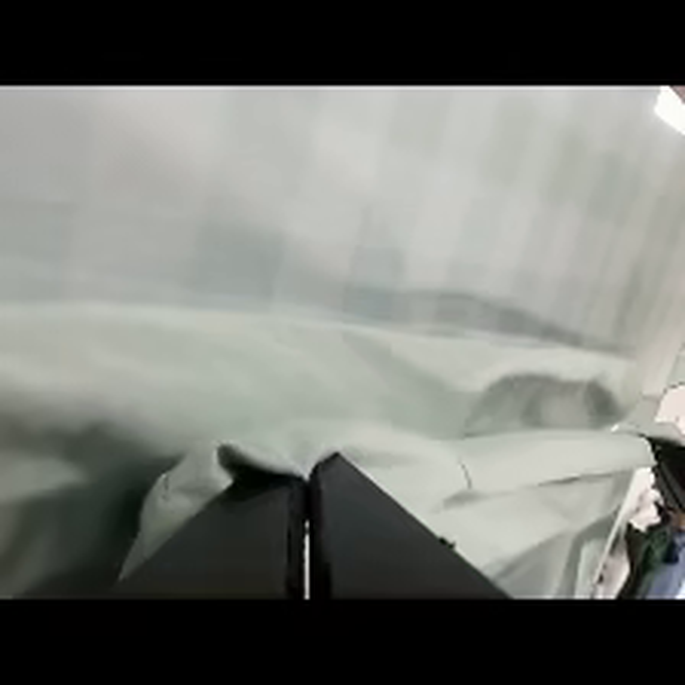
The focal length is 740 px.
Estimate how far from the lens pixel (542, 249) is.
a: 41.5 cm
b: 19.4 cm
a
Estimate how far from the lens pixel (221, 139) is.
a: 49.5 cm
b: 76.2 cm
c: 20.9 cm
d: 32.2 cm
c
Estimate how far from the lens pixel (380, 126) is.
a: 3.4 cm
b: 6.7 cm
c: 26.4 cm
d: 13.3 cm
c
